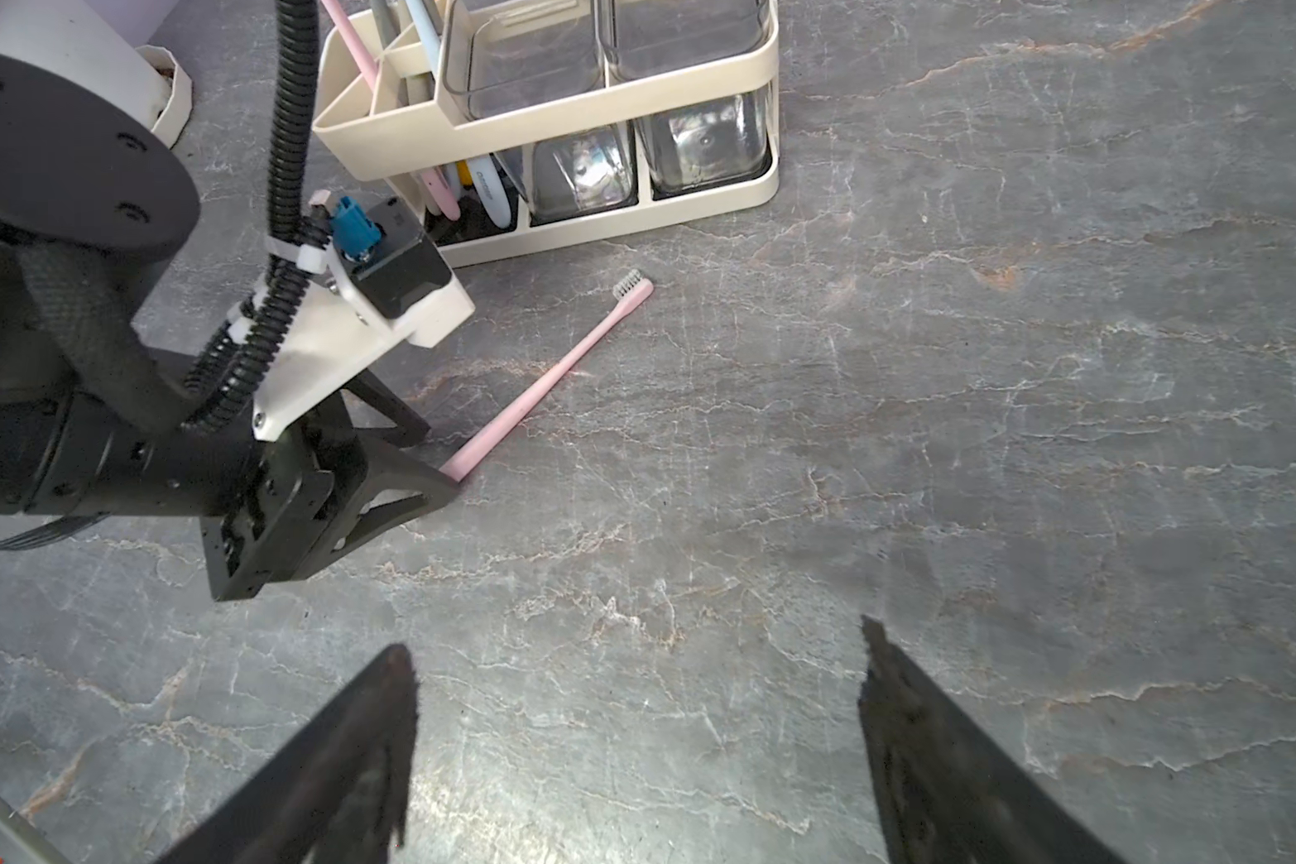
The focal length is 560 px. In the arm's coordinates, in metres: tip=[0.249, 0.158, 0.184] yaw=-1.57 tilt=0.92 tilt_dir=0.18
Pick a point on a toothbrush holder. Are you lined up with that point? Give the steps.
Toothbrush holder: at (568, 111)
Spot straight below the gripper: (726, 661)
Gap right in the picture: about -0.054 m
Gap up in the picture: about 0.222 m
Picture right, in the arm's axes = (cos(yaw), sin(yaw)) = (cos(-1.57), sin(-1.57)) = (0.001, -1.000)
Picture up, in the arm's axes = (-sin(yaw), cos(yaw)) = (1.000, 0.001)
Move = gap right * picture right + gap up * picture up = -0.054 * (0.001, -1.000) + 0.222 * (1.000, 0.001) = (0.222, 0.054) m
Target = tip + move = (0.249, 0.158) + (0.222, 0.054) = (0.471, 0.212) m
Distance to move = sqrt(0.222^2 + 0.054^2) = 0.228 m
Lined up (within 0.02 m)? 0.228 >= 0.02, so no
